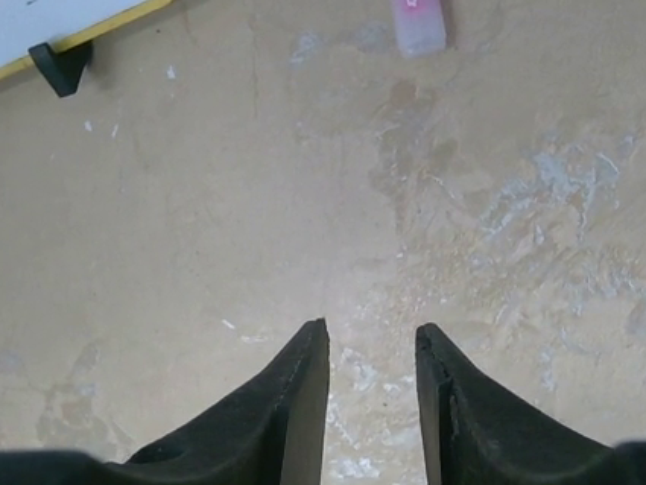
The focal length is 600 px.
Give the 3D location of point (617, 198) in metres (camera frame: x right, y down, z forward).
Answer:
(0.134, -0.020, 0.261)

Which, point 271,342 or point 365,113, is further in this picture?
point 271,342

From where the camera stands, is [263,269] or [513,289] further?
[263,269]

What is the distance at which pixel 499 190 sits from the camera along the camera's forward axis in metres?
0.284

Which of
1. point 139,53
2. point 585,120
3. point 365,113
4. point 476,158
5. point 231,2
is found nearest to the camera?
point 585,120

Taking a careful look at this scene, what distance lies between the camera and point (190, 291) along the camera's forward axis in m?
0.367

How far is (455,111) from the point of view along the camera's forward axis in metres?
0.290

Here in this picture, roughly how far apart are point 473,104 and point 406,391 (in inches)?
5.93

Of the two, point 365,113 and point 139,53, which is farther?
point 139,53

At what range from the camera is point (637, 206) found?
25.7cm

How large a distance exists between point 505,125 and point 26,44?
0.282 metres

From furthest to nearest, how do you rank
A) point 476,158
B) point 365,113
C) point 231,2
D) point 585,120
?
point 231,2 > point 365,113 > point 476,158 > point 585,120

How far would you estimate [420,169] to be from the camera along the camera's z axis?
30.0 centimetres

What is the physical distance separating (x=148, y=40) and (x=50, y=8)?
53 mm

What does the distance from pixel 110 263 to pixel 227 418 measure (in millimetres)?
333

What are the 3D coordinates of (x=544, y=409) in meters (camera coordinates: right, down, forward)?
(0.108, 0.082, 0.281)

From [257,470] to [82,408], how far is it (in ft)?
1.285

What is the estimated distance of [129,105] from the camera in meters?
0.375

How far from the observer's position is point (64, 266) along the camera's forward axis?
1.345 ft

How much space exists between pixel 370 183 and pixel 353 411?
0.125m

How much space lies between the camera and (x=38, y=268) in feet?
1.380

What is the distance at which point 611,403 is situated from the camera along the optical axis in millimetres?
268

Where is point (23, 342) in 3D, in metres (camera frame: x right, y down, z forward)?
(-0.211, 0.071, 0.433)
